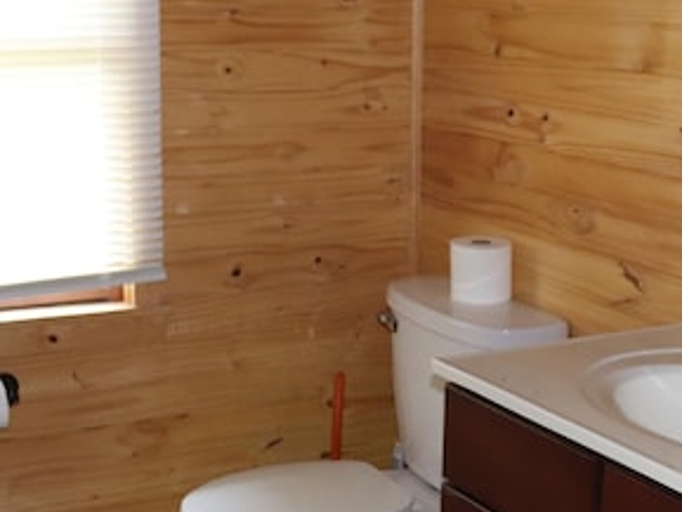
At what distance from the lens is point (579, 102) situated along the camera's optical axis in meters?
2.63

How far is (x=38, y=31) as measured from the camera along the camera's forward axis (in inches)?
109

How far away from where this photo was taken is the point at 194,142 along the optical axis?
2977 millimetres

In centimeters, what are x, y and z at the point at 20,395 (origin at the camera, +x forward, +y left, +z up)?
(290, 67, -29)

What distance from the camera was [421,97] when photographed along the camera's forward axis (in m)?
3.18

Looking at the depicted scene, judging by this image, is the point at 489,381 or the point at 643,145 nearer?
the point at 489,381

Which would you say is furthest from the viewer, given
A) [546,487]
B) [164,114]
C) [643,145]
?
[164,114]

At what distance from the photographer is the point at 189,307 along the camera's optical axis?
9.94ft

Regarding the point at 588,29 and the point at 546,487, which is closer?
the point at 546,487

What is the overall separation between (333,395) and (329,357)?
0.09 m

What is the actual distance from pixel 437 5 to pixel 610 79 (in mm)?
664

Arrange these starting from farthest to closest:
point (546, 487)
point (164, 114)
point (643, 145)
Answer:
point (164, 114), point (643, 145), point (546, 487)

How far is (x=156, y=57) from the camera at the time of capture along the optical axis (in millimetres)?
2891

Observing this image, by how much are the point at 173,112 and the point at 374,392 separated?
2.71 ft

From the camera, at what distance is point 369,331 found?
10.6 feet

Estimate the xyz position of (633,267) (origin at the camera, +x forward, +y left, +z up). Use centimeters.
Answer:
(253, -54, -2)

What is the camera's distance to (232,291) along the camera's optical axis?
3.07 metres

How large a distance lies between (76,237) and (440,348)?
0.79 metres

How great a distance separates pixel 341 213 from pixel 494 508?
4.00ft

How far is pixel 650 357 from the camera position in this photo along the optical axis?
2125mm

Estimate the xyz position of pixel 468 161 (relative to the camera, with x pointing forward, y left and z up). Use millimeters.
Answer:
(3029, -280, 207)

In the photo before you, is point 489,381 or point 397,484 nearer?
point 489,381

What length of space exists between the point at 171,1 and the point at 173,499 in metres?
1.09
